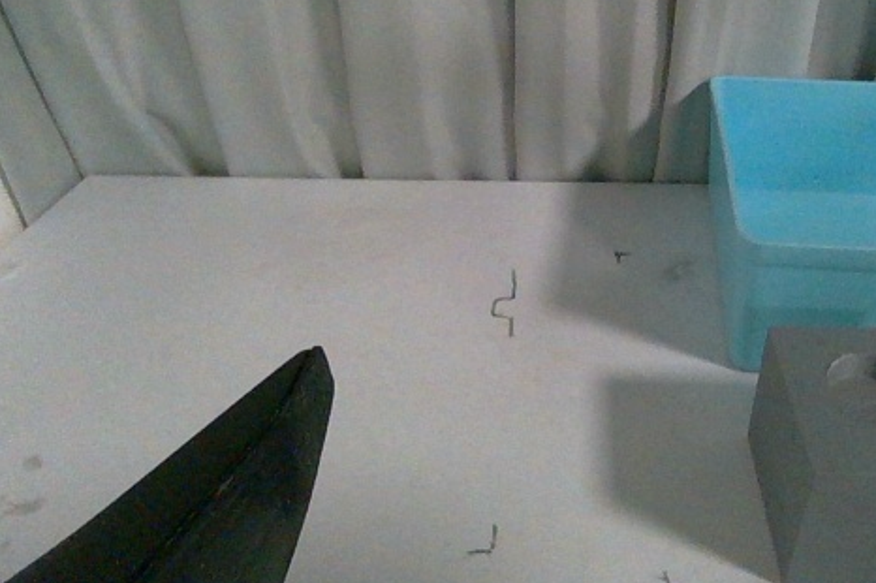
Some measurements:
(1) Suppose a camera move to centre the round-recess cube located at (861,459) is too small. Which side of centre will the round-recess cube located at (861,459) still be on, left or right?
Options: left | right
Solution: right
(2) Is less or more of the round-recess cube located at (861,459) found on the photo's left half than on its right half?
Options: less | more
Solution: less
